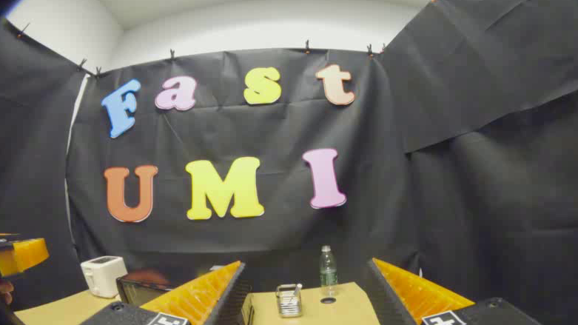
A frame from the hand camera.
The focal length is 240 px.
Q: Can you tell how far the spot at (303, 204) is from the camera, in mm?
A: 1072 mm
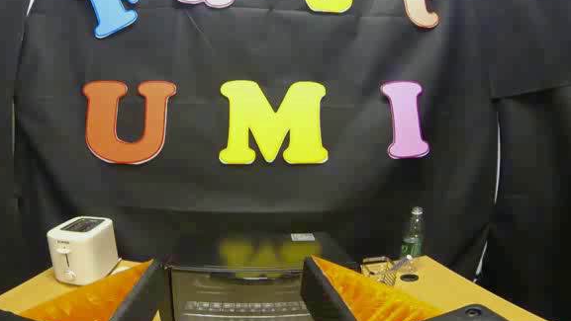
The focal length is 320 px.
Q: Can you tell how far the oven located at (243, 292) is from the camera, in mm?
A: 461 mm
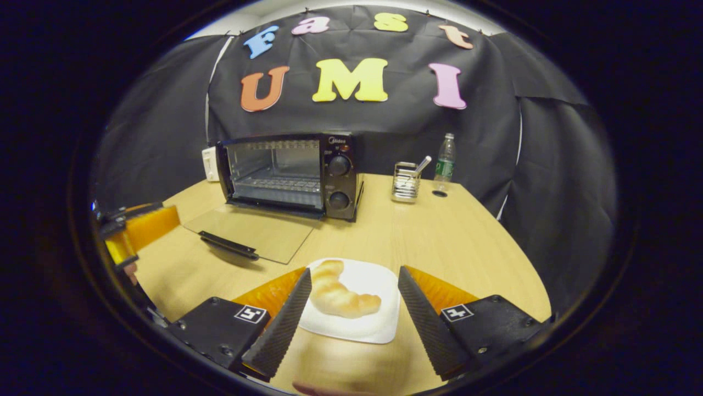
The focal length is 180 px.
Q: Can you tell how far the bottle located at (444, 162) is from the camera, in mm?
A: 544 mm
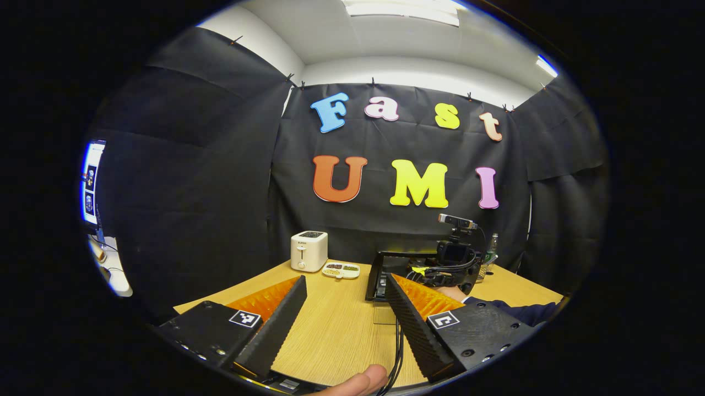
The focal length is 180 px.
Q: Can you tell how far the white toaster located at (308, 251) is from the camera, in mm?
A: 599 mm
